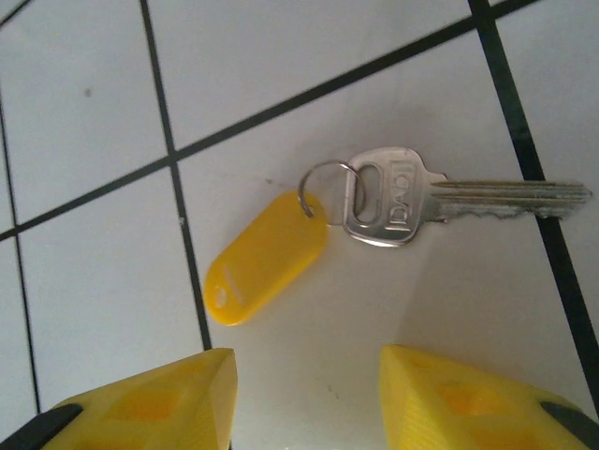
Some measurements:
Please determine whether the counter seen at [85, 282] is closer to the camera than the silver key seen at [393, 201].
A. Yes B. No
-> B. No
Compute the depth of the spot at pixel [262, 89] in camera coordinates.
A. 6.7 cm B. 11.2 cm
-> B. 11.2 cm
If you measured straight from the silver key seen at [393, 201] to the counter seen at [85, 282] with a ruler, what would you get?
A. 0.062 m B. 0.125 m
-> B. 0.125 m
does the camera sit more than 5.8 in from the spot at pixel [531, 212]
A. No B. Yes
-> A. No
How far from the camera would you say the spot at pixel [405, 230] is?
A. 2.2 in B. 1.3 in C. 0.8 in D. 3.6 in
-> D. 3.6 in
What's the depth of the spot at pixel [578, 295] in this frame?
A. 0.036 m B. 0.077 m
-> B. 0.077 m
